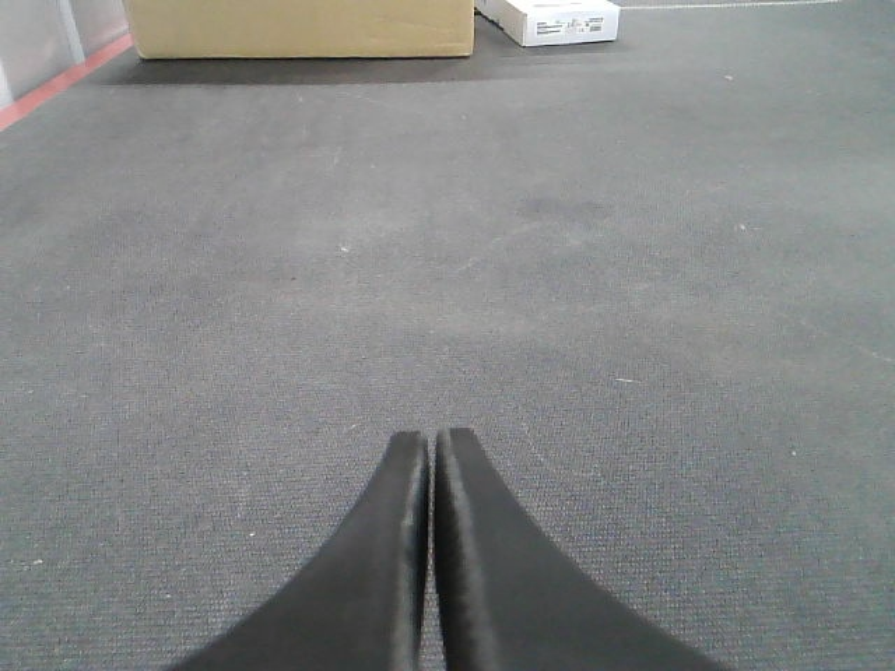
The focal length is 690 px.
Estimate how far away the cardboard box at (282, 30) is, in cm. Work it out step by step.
True size: about 45.6 cm
Edges: (130, 30), (473, 30)
Apparent size = 473 - 130 = 343 px
Distance = focal length * true size / apparent size = 690 * 45.6 / 343 = 91.7 cm
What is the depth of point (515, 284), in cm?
43.8
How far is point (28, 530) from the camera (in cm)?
28.4
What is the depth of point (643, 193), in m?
0.551
